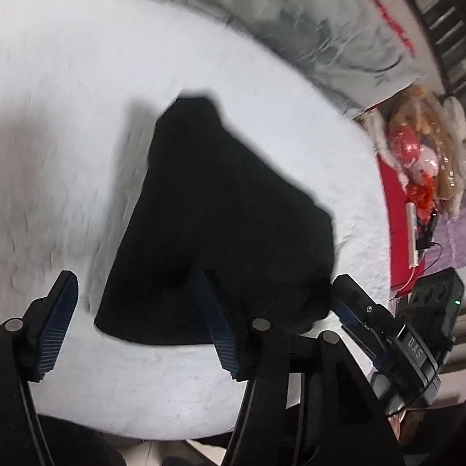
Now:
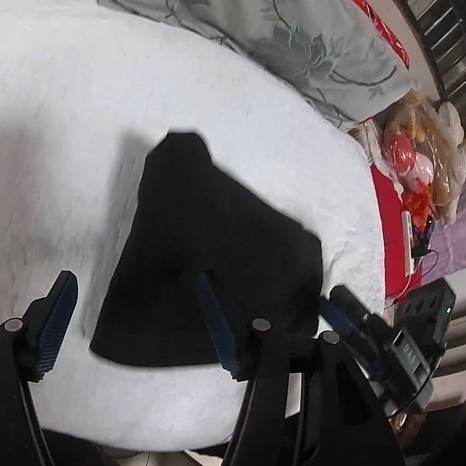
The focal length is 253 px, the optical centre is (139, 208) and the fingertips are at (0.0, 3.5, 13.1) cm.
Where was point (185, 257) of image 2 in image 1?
[192, 232]
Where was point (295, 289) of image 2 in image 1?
[305, 268]
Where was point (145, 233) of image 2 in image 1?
[153, 204]
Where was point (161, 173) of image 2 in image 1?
[171, 139]
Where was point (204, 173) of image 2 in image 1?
[214, 139]
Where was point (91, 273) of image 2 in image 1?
[97, 242]
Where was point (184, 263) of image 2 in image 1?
[191, 238]
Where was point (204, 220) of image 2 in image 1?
[215, 188]
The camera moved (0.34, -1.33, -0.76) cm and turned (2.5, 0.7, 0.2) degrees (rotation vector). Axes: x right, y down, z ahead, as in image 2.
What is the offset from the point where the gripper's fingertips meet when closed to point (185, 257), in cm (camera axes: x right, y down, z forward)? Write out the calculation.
Same point in image 1: (192, 232)
Lens distortion: too large to triangulate
Depth by eye ≈ 16.6 cm
Right of the camera = (x − centre x) × depth ÷ focal length = (185 − 139) × 16.6 ÷ 253 = 3.0 cm
Down from the camera = (y − centre y) × depth ÷ focal length = (257 − 208) × 16.6 ÷ 253 = 3.2 cm
Offset = (right, down, depth) − fingertips = (3.0, 3.2, 16.6) − (0.0, 3.5, 13.1) = (3.0, -0.3, 3.5) cm
Between the fingers? no
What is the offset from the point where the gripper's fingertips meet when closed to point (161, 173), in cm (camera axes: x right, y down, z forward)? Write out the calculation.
Same point in image 1: (171, 139)
Lens distortion: small
Corrected for the turn = (171, 139) rotated by (-2.5, -0.7, -0.2) degrees = (167, 151)
Shift in y = 151 − 173 = -22 px
Pixels from centre = 151 − 208 = -57 px
Depth = (focal length × move down − pixels from centre × move ahead) ÷ shift = (253 × (-1.33) − (-57) × (-0.76)) ÷ (-22) = (-336.49 − 43.32) ÷ (-22) = -379.81 ÷ (-22) = 17.3 cm
Right of the camera = (x − centre x) × depth ÷ focal length = (161 − 139) × 17.3 ÷ 253 = 1.5 cm
Down from the camera = (y − centre y) × depth ÷ focal length = (173 − 208) × 17.3 ÷ 253 = -2.4 cm
Offset = (right, down, depth) − fingertips = (1.5, -2.4, 17.3) − (0.0, 3.5, 13.1) = (1.5, -5.9, 4.2) cm
Between the fingers? no
